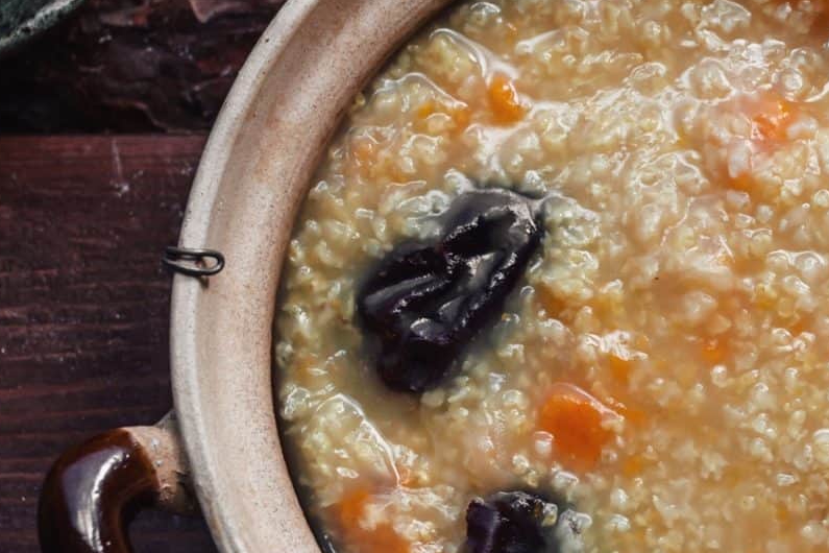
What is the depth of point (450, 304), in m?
0.581
